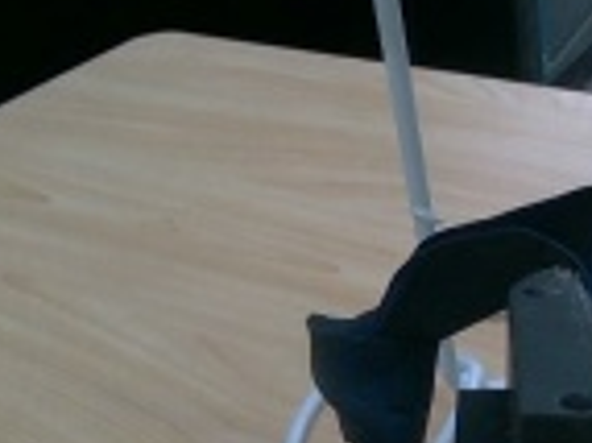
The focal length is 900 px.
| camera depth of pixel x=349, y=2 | 1507 millimetres |
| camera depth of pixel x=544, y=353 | 85 millimetres |
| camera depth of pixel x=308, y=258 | 398 millimetres |
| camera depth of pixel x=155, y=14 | 1521 millimetres |
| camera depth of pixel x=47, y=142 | 553 millimetres |
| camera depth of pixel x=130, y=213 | 463 millimetres |
